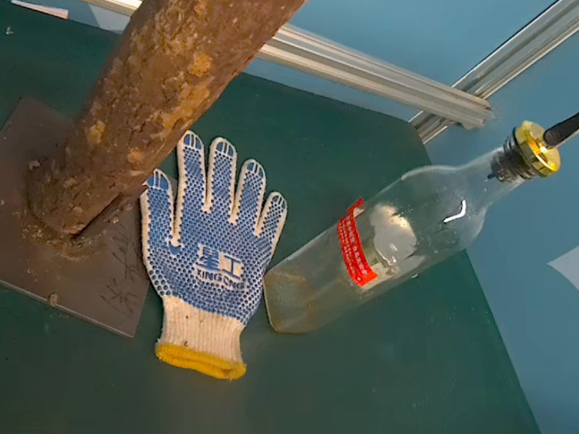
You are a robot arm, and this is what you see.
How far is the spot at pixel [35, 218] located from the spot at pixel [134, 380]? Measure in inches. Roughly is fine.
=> Estimated: 5 in.
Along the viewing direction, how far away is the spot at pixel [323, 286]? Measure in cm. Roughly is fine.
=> Estimated at 42 cm.
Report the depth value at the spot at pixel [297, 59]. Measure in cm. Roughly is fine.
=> Looks like 54 cm.
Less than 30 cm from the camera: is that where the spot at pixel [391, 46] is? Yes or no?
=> No.
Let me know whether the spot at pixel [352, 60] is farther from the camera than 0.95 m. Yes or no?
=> No.
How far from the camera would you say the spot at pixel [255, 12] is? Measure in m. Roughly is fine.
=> Approximately 0.21 m.
